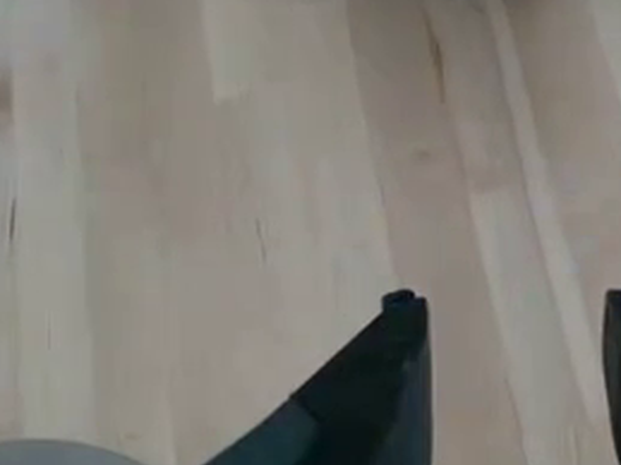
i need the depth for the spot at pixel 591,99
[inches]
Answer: 16.1 inches.
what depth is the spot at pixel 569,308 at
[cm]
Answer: 38.5 centimetres.
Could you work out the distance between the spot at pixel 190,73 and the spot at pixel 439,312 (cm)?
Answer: 22.9 centimetres.
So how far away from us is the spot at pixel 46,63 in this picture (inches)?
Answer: 21.9 inches.
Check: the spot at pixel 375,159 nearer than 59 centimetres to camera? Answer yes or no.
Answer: Yes.
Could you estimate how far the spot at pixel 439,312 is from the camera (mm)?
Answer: 411 millimetres.
